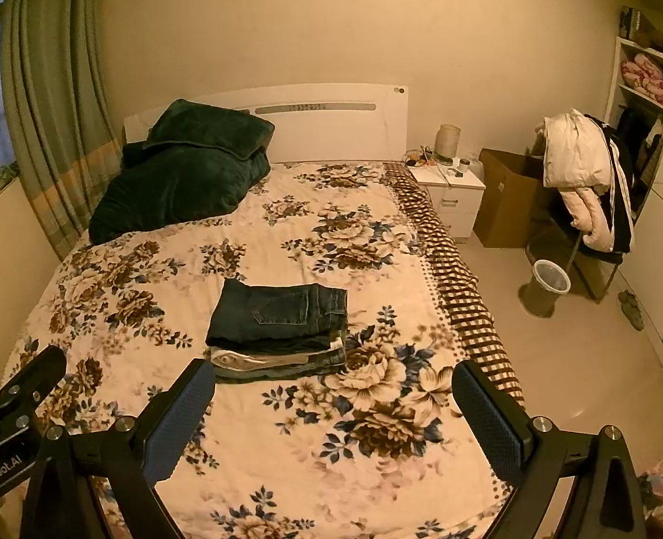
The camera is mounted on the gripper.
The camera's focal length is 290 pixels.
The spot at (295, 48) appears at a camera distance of 1291 millimeters.
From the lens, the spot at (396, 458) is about 512 millimeters away.
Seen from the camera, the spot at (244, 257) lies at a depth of 1000 millimeters.
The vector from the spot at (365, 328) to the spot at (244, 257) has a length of 503 millimeters.
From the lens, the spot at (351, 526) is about 410 millimeters away.
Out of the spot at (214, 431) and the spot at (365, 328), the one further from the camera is the spot at (365, 328).
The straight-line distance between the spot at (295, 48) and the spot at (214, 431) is 1774 millimeters.
